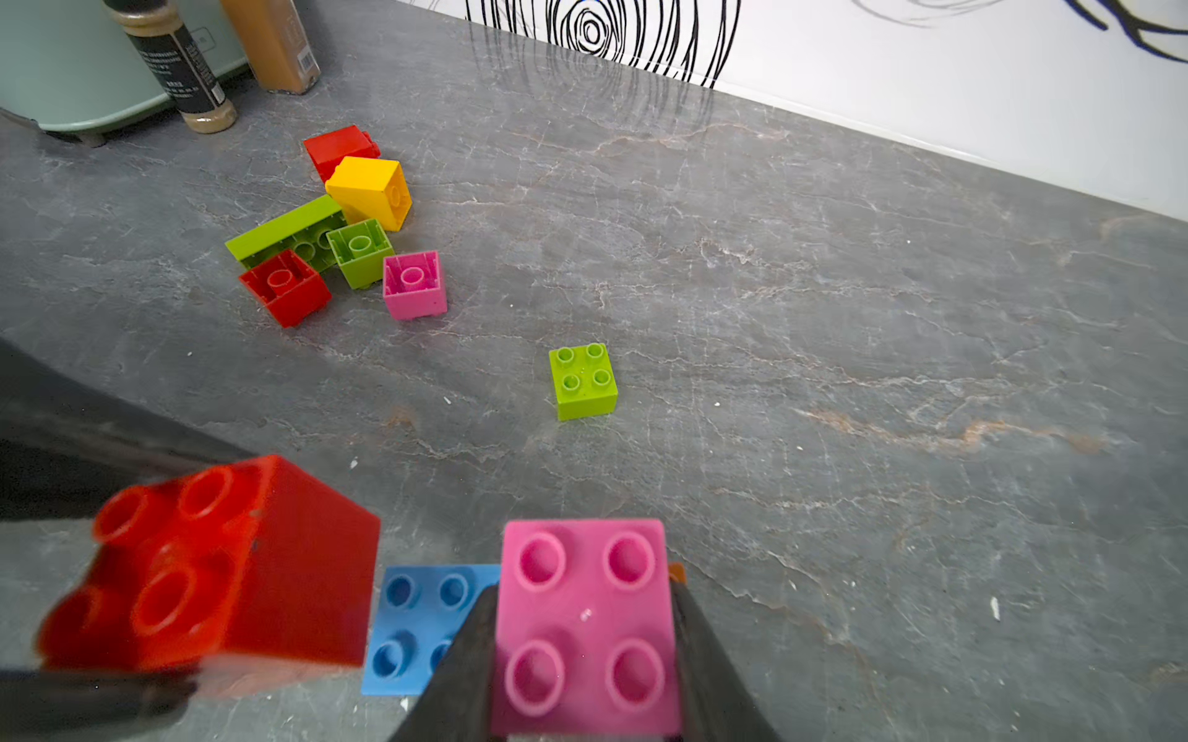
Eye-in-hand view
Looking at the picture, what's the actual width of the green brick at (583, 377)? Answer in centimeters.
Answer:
roughly 3.1 cm
